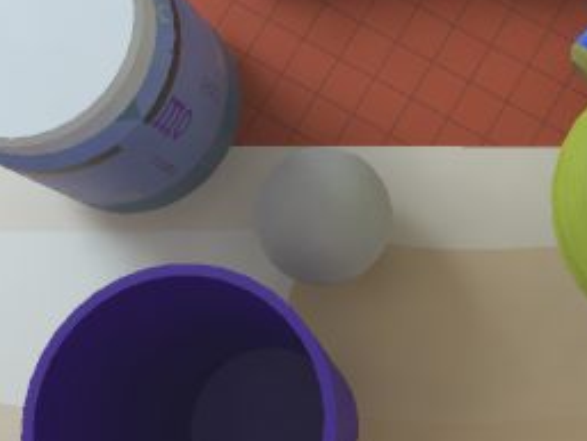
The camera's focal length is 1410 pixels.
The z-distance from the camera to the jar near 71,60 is 0.380m.
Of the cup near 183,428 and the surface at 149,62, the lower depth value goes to the surface at 149,62.
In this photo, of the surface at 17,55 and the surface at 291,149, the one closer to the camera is the surface at 17,55.
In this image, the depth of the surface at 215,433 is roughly 0.455m.
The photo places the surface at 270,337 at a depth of 0.436m.
